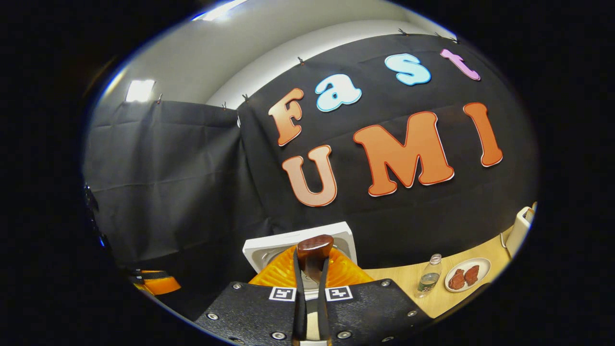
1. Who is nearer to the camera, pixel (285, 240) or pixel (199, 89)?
pixel (285, 240)
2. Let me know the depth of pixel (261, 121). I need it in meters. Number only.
0.919
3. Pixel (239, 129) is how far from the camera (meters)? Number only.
1.039
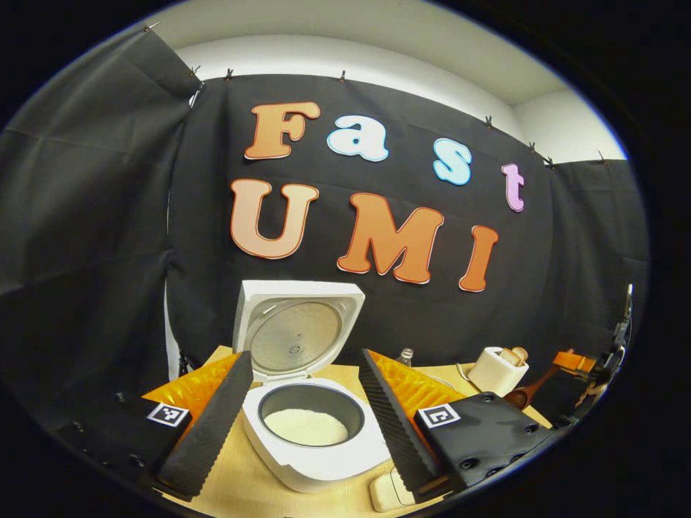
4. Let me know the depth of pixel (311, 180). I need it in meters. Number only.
0.751
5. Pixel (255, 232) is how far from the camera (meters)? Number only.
0.759
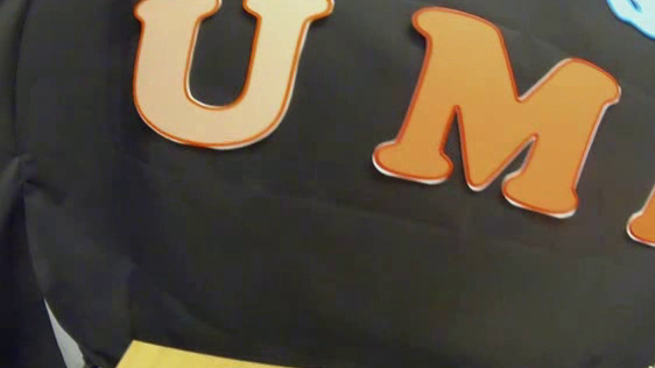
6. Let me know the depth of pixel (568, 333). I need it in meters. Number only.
0.596
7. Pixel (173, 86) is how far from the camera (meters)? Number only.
0.540
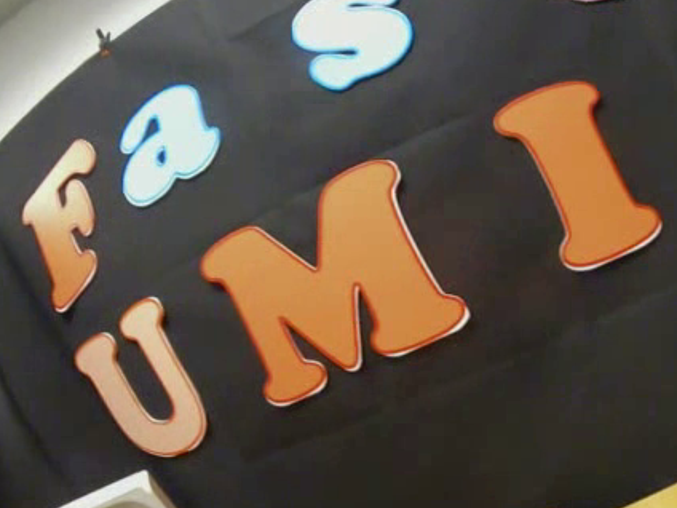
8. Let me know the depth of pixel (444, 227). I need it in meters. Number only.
0.719
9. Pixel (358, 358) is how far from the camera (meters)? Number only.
0.749
